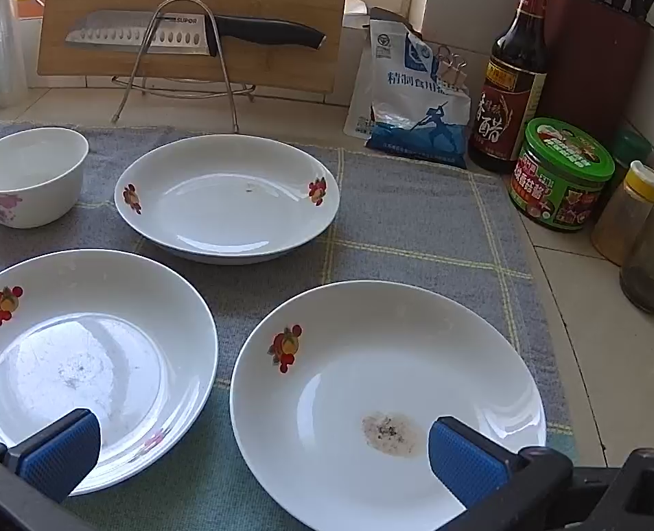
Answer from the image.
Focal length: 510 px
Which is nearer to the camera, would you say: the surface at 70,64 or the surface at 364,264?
The surface at 364,264
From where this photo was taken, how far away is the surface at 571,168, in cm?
About 45.5cm
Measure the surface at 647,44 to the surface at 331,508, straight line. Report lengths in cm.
About 58.7cm
